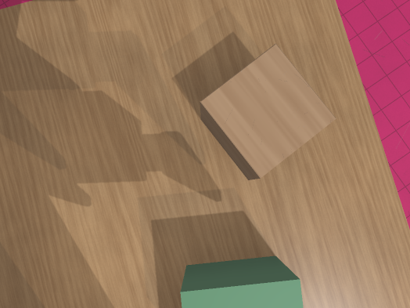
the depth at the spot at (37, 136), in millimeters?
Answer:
approximately 205 mm
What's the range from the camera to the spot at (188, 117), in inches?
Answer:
approximately 8.1 in
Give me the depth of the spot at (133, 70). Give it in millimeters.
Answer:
approximately 209 mm
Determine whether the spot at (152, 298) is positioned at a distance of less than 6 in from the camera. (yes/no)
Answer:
no
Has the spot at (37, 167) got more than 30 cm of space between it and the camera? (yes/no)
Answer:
no
